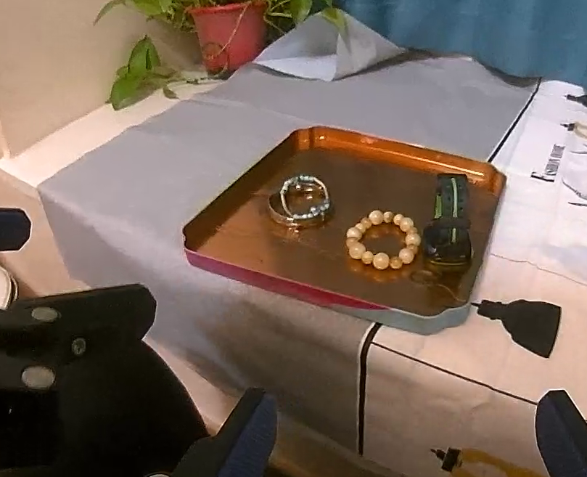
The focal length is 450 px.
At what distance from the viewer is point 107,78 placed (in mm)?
766

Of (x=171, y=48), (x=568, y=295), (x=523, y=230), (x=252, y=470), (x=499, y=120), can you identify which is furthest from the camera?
(x=171, y=48)

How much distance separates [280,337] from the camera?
1.122 feet

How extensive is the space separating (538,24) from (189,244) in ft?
2.203

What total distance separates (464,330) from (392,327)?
0.169 ft

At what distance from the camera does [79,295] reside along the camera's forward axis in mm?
115

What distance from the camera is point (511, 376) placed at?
255 millimetres

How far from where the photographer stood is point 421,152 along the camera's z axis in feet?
1.586

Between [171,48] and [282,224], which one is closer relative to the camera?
[282,224]

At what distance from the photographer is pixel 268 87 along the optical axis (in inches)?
29.01

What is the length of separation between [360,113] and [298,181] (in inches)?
8.91

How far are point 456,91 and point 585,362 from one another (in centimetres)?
55.4

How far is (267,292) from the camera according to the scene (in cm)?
34.1

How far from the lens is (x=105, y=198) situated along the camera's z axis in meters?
0.490

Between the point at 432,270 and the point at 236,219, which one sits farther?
the point at 236,219

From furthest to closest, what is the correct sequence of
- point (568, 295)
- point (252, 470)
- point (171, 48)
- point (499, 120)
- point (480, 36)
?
point (171, 48), point (480, 36), point (499, 120), point (568, 295), point (252, 470)

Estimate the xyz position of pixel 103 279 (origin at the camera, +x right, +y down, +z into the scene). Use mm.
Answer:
(-238, 44, 517)

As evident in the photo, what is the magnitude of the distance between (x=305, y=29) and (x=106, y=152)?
40.4cm

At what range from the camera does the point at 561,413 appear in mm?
85

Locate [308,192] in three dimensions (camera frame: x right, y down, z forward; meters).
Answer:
(0.014, -0.046, 0.448)

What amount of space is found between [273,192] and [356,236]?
123 mm

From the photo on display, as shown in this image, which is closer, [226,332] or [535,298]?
[535,298]

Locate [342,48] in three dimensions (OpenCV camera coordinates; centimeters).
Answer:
(7.2, -33.5, 73.7)
